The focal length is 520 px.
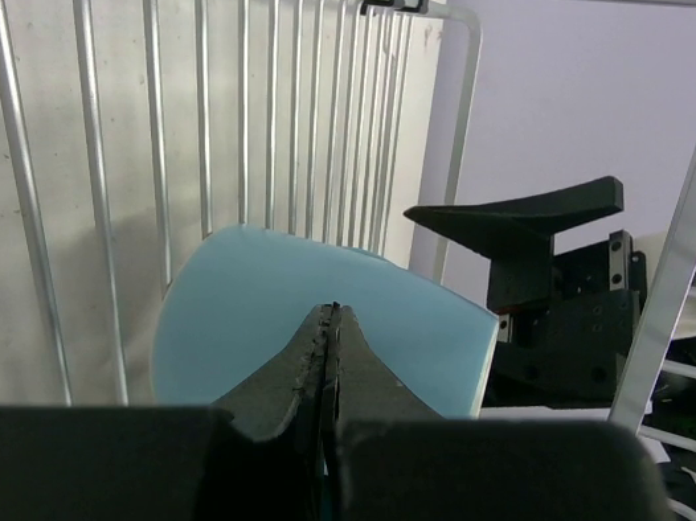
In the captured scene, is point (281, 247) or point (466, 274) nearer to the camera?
point (281, 247)

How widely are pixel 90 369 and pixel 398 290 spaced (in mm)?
127

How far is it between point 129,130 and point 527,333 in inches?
10.04

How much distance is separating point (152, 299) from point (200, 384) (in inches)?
3.40

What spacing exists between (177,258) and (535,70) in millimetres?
672

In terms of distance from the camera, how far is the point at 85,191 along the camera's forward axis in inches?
7.26

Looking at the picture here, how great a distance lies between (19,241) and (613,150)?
77.9 centimetres

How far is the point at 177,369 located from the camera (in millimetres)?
164

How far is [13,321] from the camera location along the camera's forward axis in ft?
0.55

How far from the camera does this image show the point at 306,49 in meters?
0.33

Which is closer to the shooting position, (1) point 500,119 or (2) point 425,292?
(2) point 425,292

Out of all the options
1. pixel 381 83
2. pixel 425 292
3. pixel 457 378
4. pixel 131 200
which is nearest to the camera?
pixel 457 378

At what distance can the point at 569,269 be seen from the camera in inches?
12.27

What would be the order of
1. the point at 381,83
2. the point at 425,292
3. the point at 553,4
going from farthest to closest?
1. the point at 553,4
2. the point at 381,83
3. the point at 425,292

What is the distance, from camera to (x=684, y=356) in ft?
0.98

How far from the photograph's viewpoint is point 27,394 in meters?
0.18

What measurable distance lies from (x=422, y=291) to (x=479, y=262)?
0.71 m

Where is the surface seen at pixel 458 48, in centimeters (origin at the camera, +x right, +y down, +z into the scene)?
(16.5, -31.8, 76.0)

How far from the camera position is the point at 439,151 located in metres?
0.82

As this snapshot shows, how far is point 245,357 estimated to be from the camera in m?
0.16

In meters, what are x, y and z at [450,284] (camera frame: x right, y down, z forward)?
(0.178, 0.042, 0.894)

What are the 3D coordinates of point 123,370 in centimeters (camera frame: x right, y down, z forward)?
(-9.2, 4.5, 21.4)

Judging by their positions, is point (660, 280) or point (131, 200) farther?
point (131, 200)
